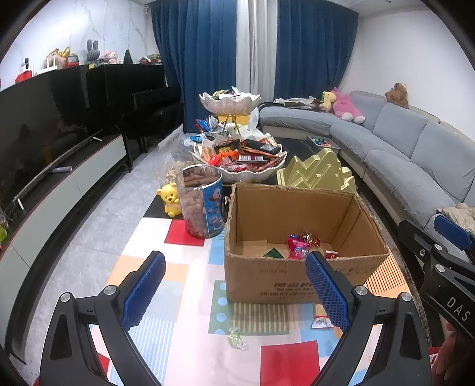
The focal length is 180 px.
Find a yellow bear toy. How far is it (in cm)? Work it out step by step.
Pixel: (169, 193)
Edges: (164, 185), (178, 214)
Apparent size = sqrt((178 - 164)^2 + (214 - 185)^2) = 32 px
Real size ≈ 8.4 cm
Distance from the camera = focal length * real size / apparent size = 180 * 8.4 / 32 = 47.2 cm
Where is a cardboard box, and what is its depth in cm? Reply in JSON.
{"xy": [264, 213], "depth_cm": 33.8}
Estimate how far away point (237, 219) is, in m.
0.351
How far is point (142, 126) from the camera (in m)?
1.689
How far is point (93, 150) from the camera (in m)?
1.066
